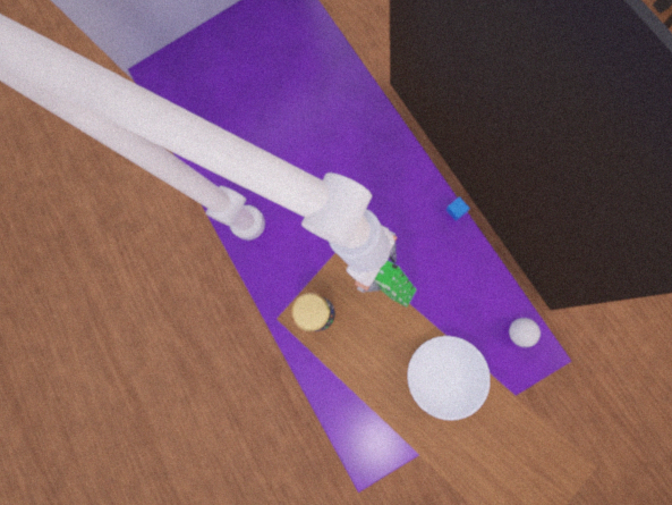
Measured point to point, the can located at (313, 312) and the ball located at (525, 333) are 414 mm apart.
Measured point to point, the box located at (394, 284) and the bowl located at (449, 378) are 298 mm apart.
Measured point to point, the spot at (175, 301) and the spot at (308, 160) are 1172 mm apart.
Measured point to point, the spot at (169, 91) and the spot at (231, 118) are 185 mm apart.
